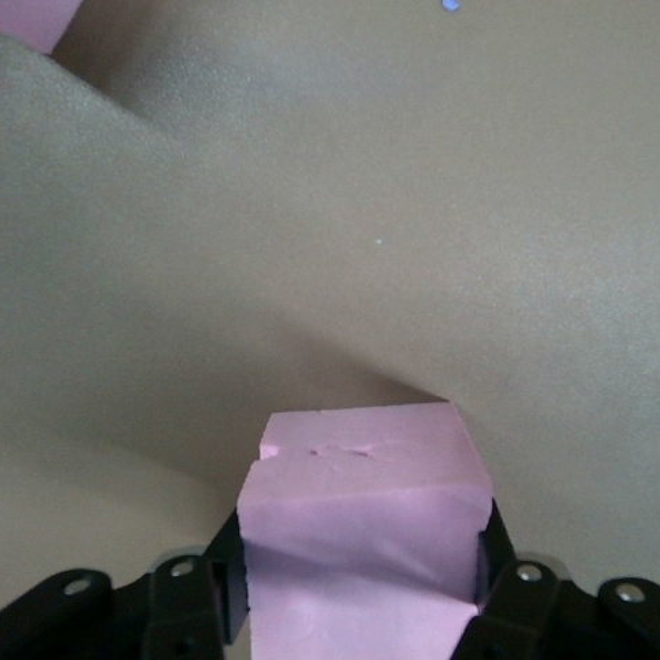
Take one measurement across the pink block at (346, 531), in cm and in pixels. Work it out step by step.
Physical span ≈ 5.6 cm
Edges: (241, 531), (479, 531)
Span in the image = 479 − 241 = 238 px
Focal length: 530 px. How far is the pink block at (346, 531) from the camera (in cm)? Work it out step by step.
Depth = focal length × physical span ÷ span in the image = 530 × 5.6 ÷ 238 = 12.5 cm
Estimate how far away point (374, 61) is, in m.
0.16
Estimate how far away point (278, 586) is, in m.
0.13
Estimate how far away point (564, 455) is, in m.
0.19
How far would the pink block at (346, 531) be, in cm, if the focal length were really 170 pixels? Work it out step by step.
Depth = focal length × physical span ÷ span in the image = 170 × 5.6 ÷ 238 = 4.0 cm
